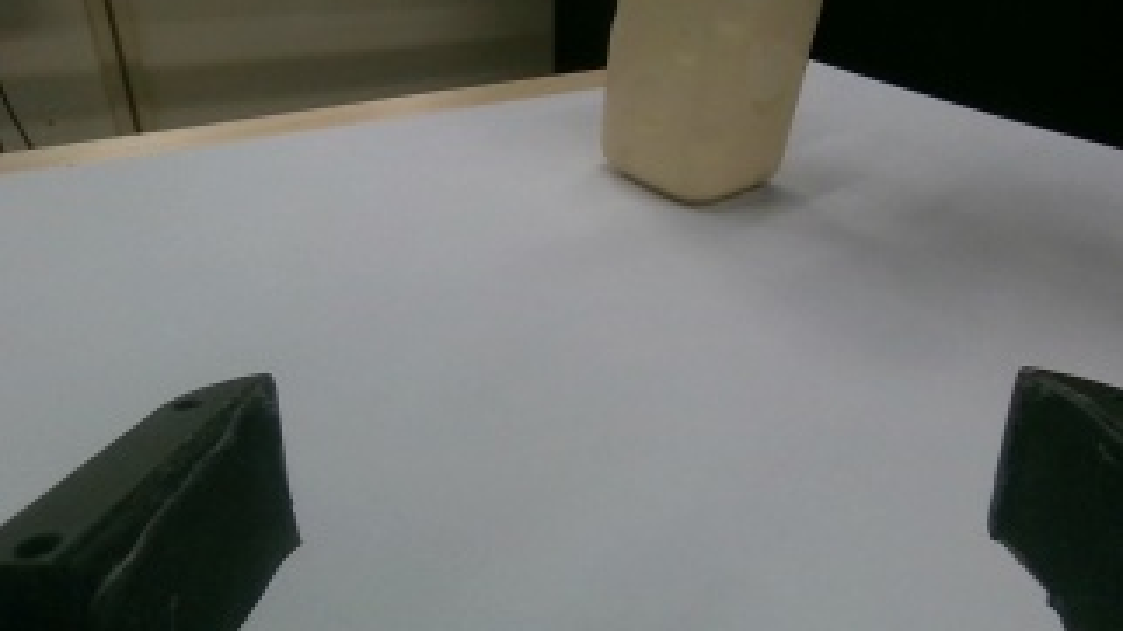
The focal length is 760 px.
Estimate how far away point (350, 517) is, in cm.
20.1
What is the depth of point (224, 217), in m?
0.34
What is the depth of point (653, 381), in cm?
26.3
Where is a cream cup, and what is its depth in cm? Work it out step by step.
Location: (713, 74)
Edge pixels: (607, 56), (800, 80)
Apparent span = sqrt((800 - 607)**2 + (80 - 56)**2) = 194 px
True span ~ 9.8 cm
Distance from the camera = focal length * true span / apparent span = 760 * 9.8 / 194 = 38.4 cm
